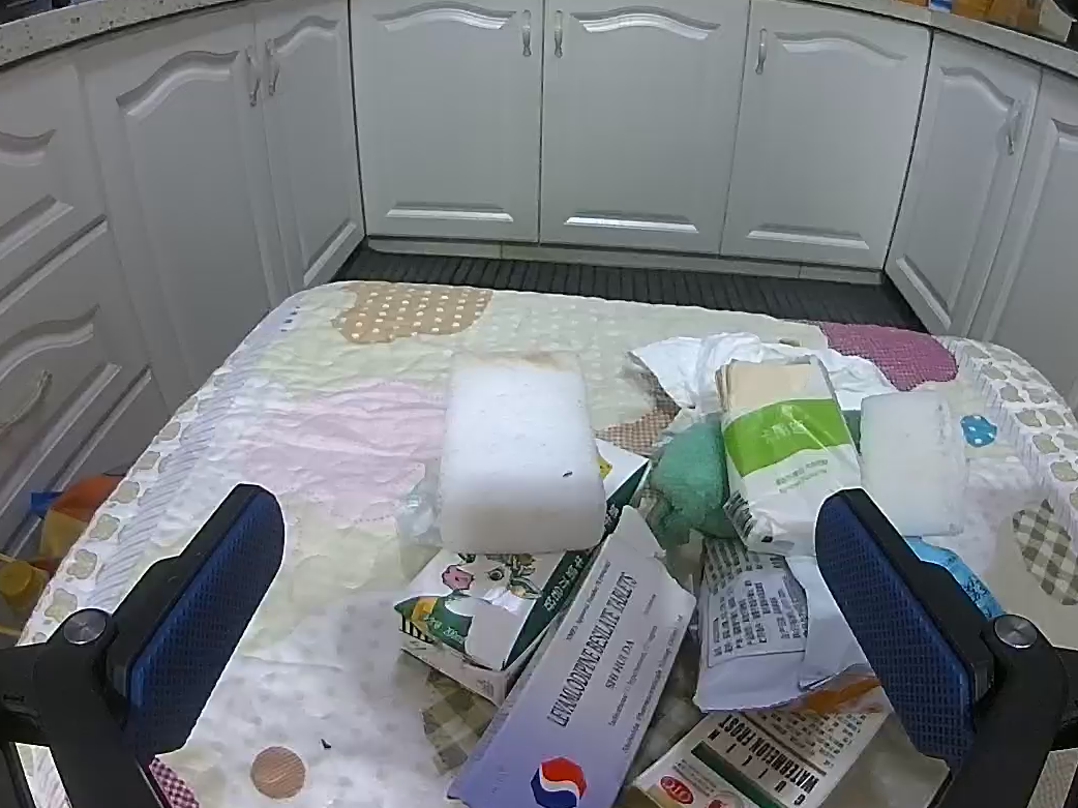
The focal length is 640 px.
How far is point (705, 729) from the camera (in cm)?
17.5
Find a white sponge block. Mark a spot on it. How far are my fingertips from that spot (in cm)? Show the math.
Where the fingertips would meet: at (550, 488), depth ≈ 13.1 cm
White sponge block: at (520, 483), depth ≈ 21.9 cm
Forward = object depth − fingertip depth = 21.9 − 13.1 = 8.8 cm
Right of the fingertips ≈ -1.1 cm
Down from the fingertips ≈ 2.2 cm
Straight-line distance = √(forward² + right² + down²) = √(8.8² + (-1.1)² + 2.2²) = 9.1 cm
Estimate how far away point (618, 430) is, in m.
0.350
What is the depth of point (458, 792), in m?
0.150
